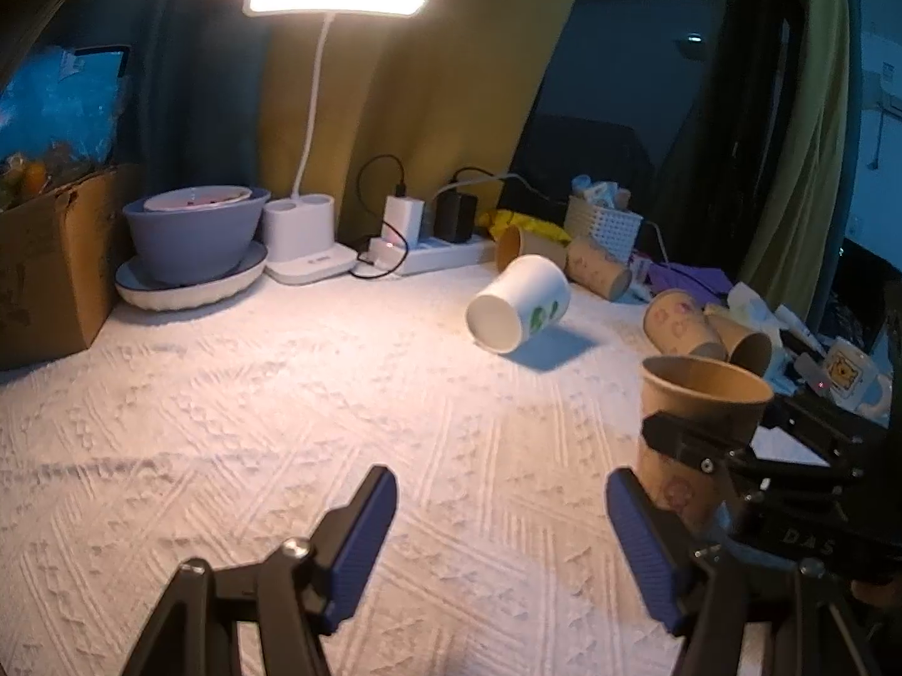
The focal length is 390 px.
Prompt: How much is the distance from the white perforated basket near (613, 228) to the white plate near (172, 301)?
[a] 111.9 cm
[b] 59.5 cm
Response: b

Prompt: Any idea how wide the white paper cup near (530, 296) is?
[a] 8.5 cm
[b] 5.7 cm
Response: b

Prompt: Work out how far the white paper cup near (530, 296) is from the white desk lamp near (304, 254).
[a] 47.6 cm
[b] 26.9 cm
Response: b

